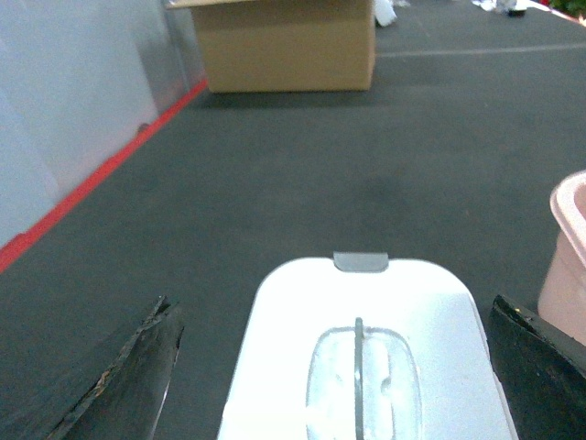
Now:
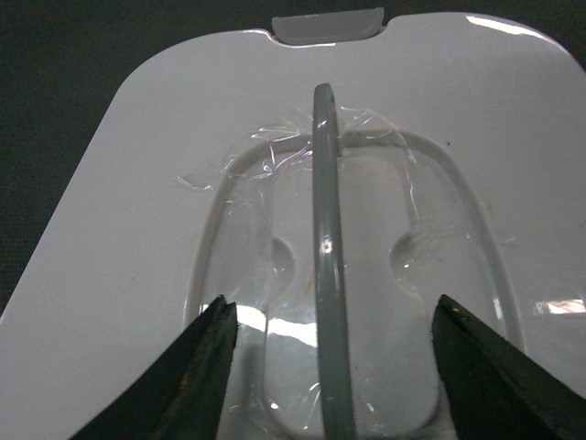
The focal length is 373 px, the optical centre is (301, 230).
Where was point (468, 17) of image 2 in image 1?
[424, 268]
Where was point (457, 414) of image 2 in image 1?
on the gripper
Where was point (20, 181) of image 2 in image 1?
[213, 332]
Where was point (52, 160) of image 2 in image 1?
[226, 323]
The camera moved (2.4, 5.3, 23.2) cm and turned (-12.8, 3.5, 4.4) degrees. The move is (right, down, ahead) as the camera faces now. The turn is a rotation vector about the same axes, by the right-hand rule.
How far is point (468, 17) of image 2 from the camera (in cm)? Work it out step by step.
Same point in image 1: (424, 268)
Lens distortion: small
Corrected for the turn = (424, 268) rotated by (12.8, -3.5, -4.4) degrees = (399, 176)
Disparity in y = 176 - 17 = 159 px
Pixels from centre = 176 - 230 = -54 px
Depth = (focal length * move down - pixels from centre * move ahead) / disparity = (373 * 5.3 - (-54) * 23.2) / 159 = (1976.9 - (-1252.8)) / 159 = 3229.7 / 159 = 20.3 cm
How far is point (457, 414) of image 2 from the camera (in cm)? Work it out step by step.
Same point in image 1: it moves with the camera, so can't triangulate
Estimated depth ≈ 8.4 cm
